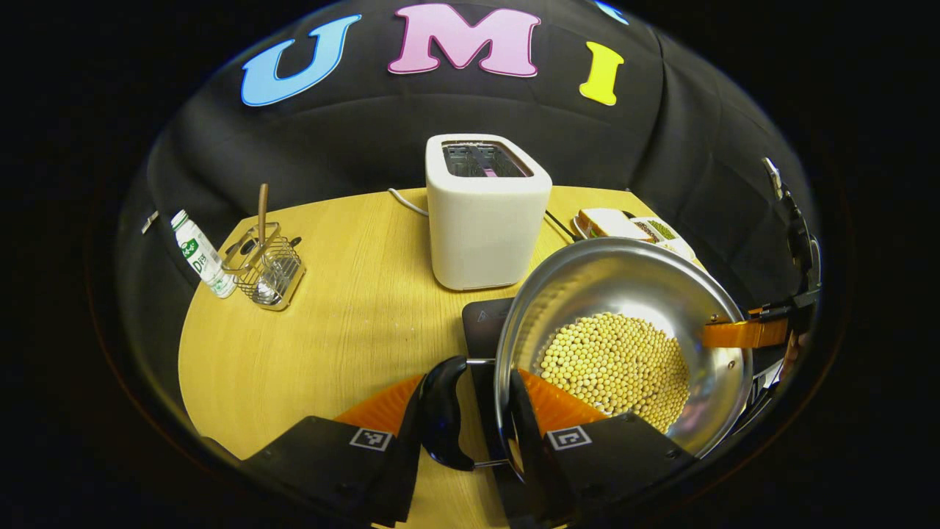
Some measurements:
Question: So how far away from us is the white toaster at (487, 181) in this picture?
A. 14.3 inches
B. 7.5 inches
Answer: B

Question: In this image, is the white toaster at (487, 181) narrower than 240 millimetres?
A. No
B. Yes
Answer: B

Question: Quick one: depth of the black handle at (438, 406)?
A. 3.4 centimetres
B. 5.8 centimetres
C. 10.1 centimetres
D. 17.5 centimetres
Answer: C

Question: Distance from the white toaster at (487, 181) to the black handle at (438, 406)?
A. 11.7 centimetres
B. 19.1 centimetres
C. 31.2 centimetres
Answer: B

